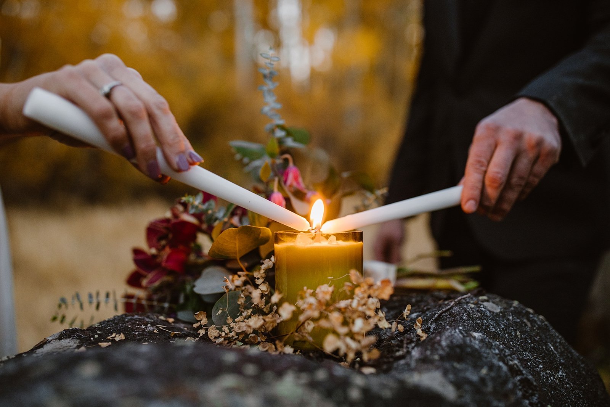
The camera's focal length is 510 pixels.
- the dried flower cluster near (309, 312) → the yellow pillar candle near (313, 270) length: 4.4 cm
- the yellow pillar candle near (313, 270) camera depth: 42.0 cm
- point-to-point distance the spot at pixel (192, 164)–the spot at pixel (159, 113): 5.0 cm
